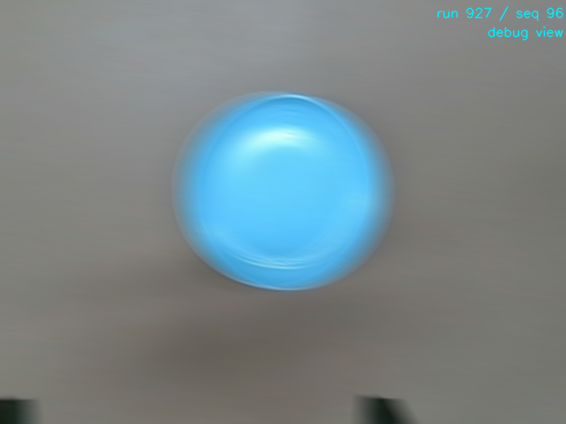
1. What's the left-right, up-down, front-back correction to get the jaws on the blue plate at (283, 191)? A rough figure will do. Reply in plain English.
It needs 6 centimeters right, 3 centimeters up and 43 centimeters forward.
